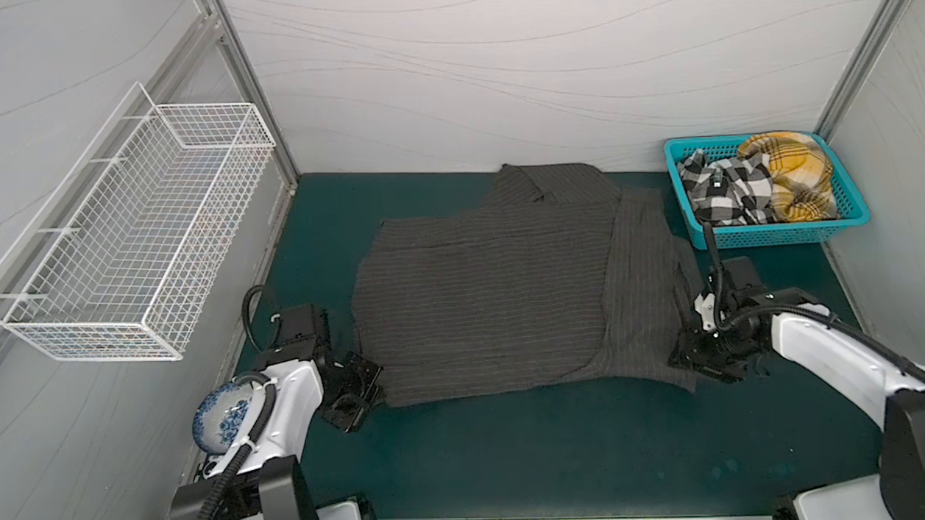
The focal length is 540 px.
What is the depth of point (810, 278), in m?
1.079
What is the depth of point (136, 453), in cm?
76.4
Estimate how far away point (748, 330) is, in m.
0.670
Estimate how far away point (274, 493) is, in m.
0.421
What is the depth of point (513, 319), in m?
1.007
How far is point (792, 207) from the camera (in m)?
1.081
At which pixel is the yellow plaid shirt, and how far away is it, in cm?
(803, 190), 108.8 cm
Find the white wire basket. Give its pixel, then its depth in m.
(124, 260), 0.697 m
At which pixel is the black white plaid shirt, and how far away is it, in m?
(735, 192), 1.086 m
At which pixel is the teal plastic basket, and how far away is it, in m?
(736, 190), 1.086 m
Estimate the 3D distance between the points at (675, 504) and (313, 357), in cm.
56.8
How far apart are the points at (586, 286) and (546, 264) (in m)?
0.100
